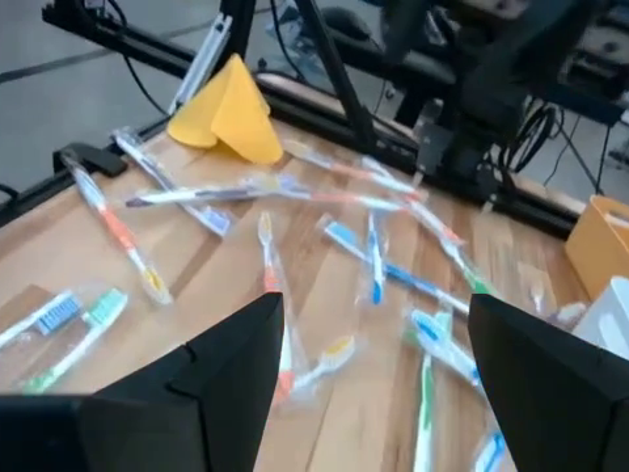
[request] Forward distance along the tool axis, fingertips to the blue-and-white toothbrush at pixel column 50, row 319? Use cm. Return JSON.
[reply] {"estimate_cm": 13.5}
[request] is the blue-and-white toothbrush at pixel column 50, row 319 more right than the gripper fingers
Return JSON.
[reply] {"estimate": false}
